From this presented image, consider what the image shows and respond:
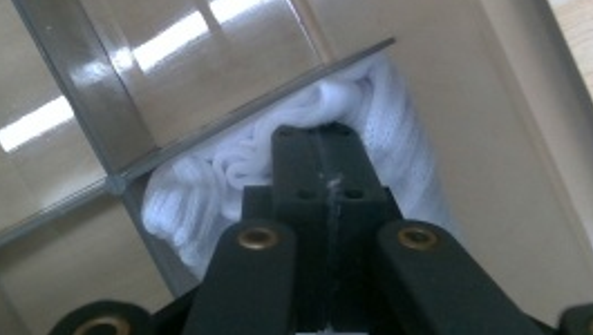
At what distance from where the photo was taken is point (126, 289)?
14.1 centimetres

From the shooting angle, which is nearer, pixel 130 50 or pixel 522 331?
pixel 522 331

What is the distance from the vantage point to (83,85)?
9.5 cm

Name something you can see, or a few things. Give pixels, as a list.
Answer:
- bunched white cloth (209, 186)

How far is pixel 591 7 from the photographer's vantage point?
0.149 meters

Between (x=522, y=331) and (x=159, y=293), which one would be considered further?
(x=159, y=293)

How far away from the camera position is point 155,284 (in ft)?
0.466

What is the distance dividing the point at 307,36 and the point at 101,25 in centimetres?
5.8

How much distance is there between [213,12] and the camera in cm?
13.4

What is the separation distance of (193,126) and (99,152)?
0.051 m

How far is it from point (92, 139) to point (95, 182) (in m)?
0.053

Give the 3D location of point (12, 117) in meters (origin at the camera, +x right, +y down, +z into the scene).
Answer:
(-0.080, -0.014, 0.130)

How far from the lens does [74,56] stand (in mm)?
100

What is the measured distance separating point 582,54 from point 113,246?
0.498 feet

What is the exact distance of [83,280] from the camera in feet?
0.456

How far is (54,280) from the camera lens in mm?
138

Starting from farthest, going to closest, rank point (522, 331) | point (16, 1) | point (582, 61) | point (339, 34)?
point (582, 61) > point (339, 34) > point (16, 1) > point (522, 331)

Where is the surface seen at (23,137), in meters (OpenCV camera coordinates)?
(-0.077, -0.008, 0.131)
